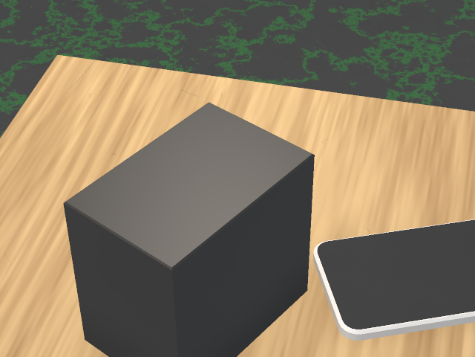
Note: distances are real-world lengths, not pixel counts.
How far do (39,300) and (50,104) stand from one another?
0.18 metres

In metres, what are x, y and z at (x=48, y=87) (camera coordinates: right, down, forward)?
(-0.134, -0.065, 0.729)

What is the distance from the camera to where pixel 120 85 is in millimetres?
729

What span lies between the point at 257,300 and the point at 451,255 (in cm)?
12.6

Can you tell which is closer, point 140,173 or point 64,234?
point 140,173

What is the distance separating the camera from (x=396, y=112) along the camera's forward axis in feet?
2.31

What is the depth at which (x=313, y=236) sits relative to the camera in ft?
2.00

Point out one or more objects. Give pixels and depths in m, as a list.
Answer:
- box (193, 240): 0.464 m

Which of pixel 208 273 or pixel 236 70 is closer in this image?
pixel 208 273

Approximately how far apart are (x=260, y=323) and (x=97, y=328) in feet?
0.28

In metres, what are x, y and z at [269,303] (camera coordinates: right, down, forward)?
(0.017, 0.066, 0.542)

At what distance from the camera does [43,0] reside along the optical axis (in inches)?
86.04

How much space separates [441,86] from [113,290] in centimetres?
152.0

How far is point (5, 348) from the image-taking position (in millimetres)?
546

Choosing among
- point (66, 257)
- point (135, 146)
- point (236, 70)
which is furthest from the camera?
point (236, 70)

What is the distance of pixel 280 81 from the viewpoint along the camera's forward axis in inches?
76.76

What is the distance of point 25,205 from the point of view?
63.2 cm

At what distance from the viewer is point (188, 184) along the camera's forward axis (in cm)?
49.4
